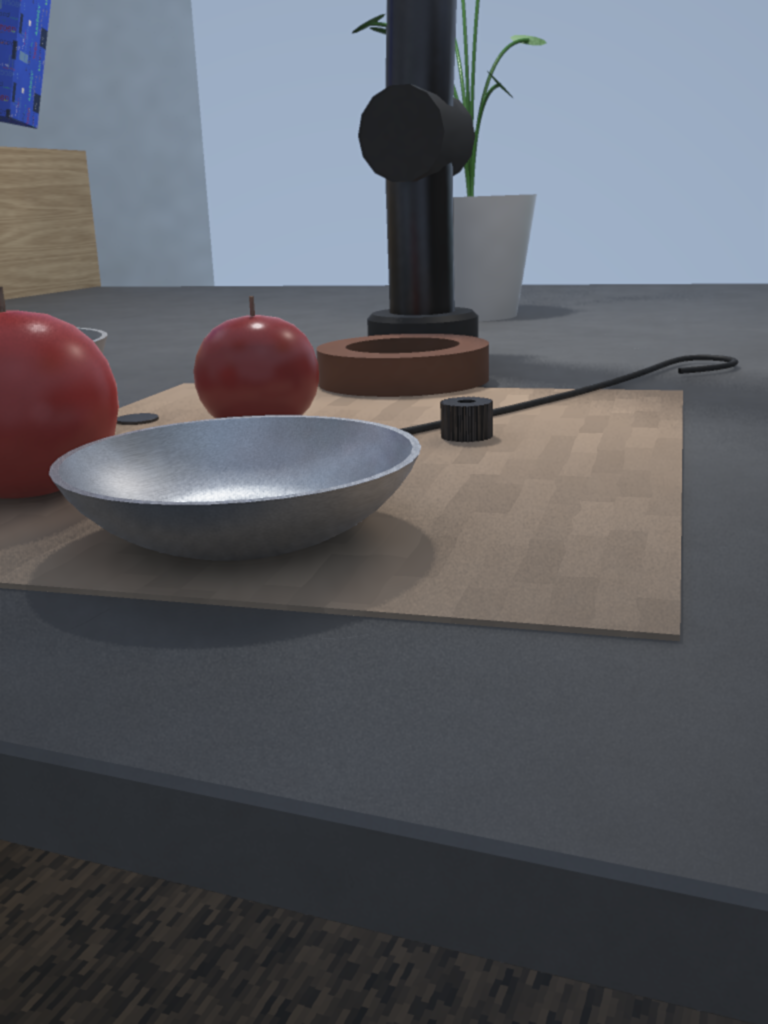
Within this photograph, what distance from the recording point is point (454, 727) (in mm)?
235

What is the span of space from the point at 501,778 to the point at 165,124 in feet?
17.017

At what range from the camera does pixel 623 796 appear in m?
0.206

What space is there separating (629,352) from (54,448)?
50.3cm

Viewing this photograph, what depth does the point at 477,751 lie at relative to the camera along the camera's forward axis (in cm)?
22.5

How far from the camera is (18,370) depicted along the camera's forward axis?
39.1 cm

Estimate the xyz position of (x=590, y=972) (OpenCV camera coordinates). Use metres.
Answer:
(0.039, 0.087, 0.192)

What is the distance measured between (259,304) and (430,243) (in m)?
0.561

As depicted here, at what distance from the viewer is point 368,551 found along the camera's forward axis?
0.350 m

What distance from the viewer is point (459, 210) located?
96.5cm

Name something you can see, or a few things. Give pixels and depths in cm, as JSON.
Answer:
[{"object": "gear", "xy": [466, 419], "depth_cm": 49.8}, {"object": "bowl", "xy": [237, 474], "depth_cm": 41.5}]

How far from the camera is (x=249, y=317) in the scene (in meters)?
0.524

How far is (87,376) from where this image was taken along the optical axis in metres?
0.409

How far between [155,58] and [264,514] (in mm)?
5074

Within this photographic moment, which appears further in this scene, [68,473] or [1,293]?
[1,293]

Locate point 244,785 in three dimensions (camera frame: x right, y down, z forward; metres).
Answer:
(-0.030, 0.058, 0.215)

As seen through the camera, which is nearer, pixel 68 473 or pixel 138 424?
pixel 68 473

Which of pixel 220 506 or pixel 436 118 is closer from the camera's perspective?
pixel 220 506
